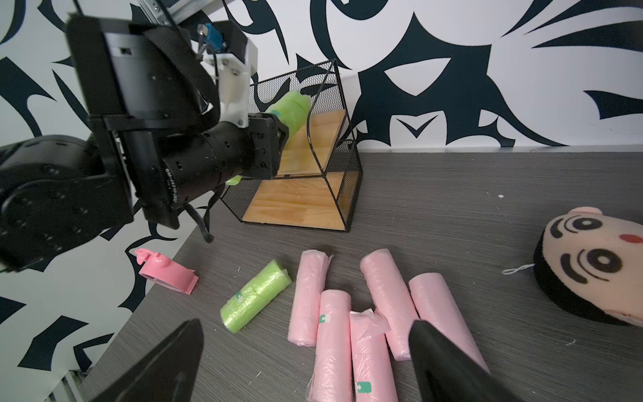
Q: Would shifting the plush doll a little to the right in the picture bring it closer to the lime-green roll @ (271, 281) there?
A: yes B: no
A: B: no
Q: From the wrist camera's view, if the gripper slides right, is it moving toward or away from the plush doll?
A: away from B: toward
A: B: toward
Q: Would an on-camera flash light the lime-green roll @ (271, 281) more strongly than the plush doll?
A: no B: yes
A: A: no
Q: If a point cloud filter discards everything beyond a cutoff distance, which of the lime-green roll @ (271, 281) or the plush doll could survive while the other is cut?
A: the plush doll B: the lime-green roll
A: A: the plush doll
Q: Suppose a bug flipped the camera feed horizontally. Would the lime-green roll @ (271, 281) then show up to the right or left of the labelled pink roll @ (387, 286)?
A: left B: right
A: B: right
